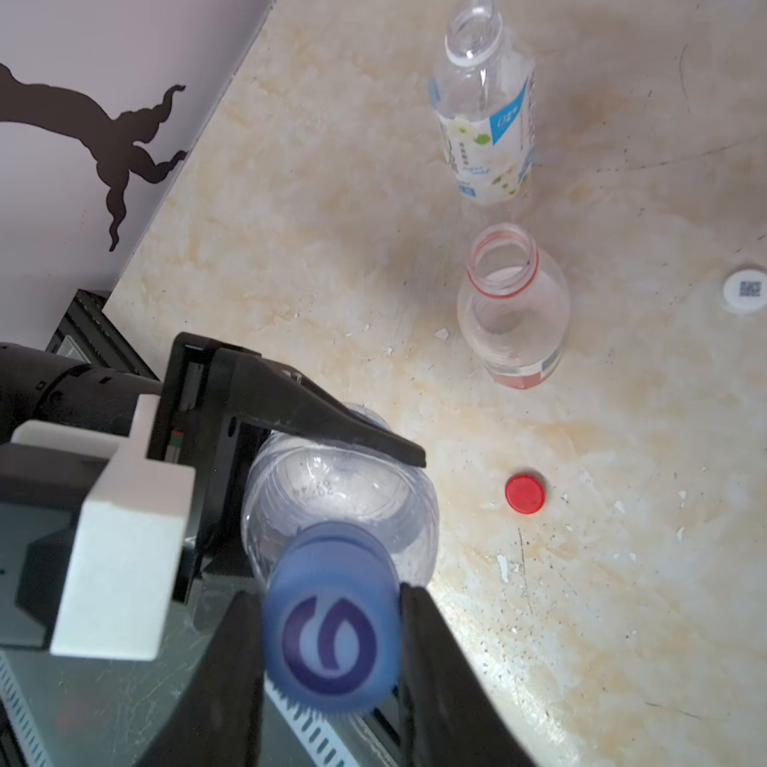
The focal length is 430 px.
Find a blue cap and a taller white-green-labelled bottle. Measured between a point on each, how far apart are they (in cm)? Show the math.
Blue cap: at (331, 613), depth ≈ 8.4 cm
Taller white-green-labelled bottle: at (480, 89), depth ≈ 25.5 cm
Offset in the image plane ≈ 21.9 cm
Depth offset = 25.5 - 8.4 = 17.1 cm
Total distance = √(offset in the image plane² + depth offset²) = √(21.9² + 17.1²) = 27.8 cm
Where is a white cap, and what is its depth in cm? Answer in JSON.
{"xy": [748, 289], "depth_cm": 32.5}
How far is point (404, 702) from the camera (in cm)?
8.5
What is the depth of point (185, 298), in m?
0.580
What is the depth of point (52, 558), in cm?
7.9
